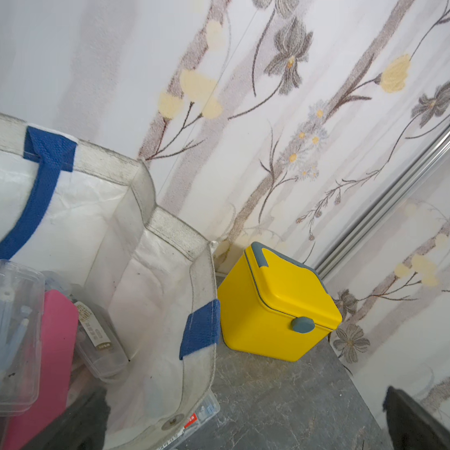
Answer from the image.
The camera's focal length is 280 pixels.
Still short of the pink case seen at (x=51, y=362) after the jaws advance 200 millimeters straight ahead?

No.

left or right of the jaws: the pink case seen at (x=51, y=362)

left

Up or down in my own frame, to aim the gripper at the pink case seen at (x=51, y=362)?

Down.

